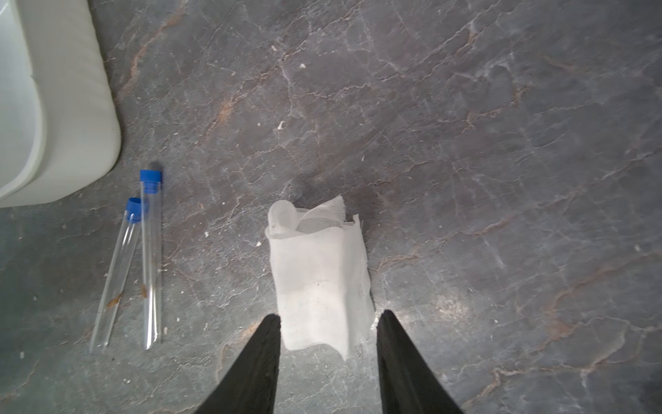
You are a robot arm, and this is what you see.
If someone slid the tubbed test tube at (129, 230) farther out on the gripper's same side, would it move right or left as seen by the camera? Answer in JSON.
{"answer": "left"}

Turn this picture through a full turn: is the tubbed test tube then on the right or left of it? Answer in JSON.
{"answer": "left"}

